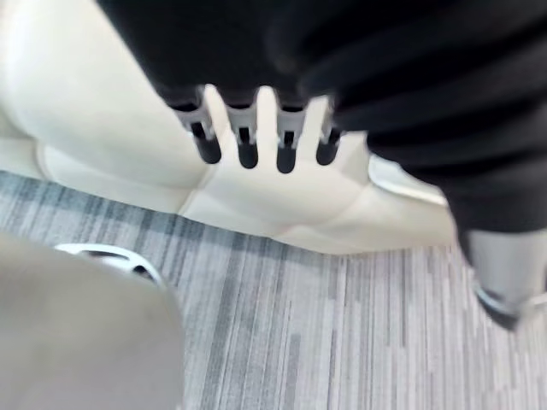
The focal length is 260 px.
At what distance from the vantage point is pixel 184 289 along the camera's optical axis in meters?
0.554

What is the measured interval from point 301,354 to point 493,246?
644 millimetres

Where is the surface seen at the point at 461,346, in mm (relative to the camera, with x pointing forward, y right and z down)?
(960, 675, 497)

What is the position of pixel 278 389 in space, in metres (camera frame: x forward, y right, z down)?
(0.622, -0.004, 0.426)

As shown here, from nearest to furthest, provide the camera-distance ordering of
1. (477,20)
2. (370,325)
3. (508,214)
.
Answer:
(477,20), (508,214), (370,325)

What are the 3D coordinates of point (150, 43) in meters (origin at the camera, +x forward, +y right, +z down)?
(0.078, -0.039, -0.051)

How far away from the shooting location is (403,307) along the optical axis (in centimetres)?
86.8

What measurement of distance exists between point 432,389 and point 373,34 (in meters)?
1.130

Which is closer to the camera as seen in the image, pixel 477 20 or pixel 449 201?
pixel 477 20

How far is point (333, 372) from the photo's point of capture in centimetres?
71.4

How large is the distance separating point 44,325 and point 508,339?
1.578 meters

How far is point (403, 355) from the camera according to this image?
2.741 feet

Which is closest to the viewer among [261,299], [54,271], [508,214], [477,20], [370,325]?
[477,20]

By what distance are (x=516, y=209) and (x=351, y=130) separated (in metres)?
0.082

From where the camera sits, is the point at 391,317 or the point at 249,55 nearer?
the point at 249,55

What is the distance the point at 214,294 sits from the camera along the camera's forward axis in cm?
58.2

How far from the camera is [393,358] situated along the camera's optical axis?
81.7 centimetres

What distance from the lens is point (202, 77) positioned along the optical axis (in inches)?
3.55

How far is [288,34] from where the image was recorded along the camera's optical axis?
7.2 centimetres

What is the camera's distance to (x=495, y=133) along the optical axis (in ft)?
0.273

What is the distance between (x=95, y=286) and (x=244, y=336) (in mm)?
490

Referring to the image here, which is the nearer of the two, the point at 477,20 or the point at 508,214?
the point at 477,20

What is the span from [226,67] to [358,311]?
32.48 inches
